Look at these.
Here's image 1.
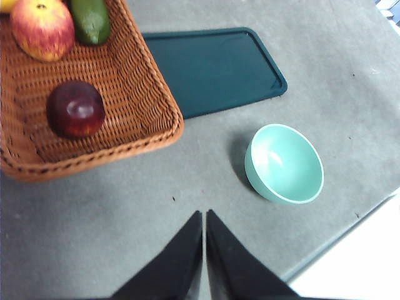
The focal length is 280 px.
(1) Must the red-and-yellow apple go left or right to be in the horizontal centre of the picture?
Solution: Right
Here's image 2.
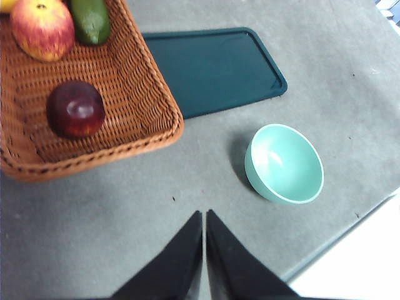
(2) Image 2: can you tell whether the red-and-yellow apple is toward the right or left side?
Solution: Left
